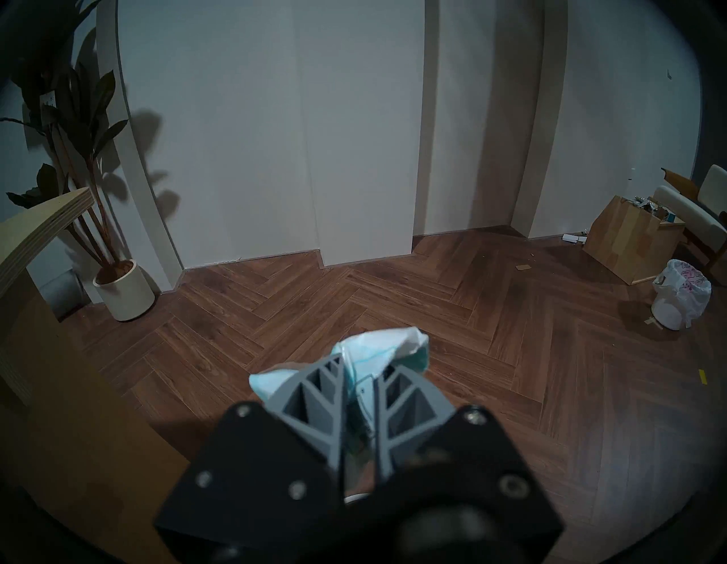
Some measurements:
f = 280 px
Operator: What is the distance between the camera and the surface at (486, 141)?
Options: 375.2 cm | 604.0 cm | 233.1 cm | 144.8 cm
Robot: 144.8 cm
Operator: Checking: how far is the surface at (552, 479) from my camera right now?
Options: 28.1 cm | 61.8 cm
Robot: 61.8 cm
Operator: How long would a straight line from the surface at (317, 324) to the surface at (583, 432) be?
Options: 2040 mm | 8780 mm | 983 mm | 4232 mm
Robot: 983 mm
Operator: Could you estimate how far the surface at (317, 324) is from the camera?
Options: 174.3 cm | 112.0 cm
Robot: 112.0 cm
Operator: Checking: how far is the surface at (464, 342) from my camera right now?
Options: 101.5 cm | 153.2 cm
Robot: 101.5 cm
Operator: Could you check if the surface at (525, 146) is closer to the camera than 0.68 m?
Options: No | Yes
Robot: No
